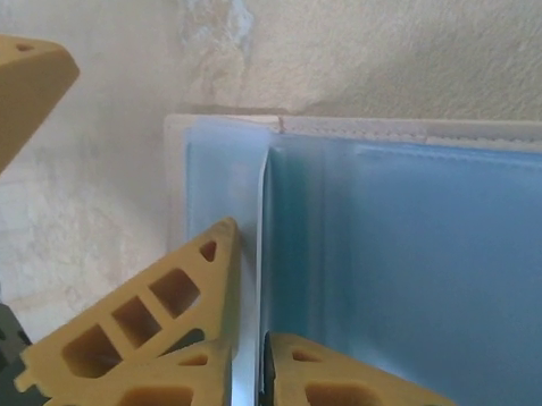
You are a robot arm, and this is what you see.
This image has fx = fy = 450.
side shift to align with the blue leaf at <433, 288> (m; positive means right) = +0.037
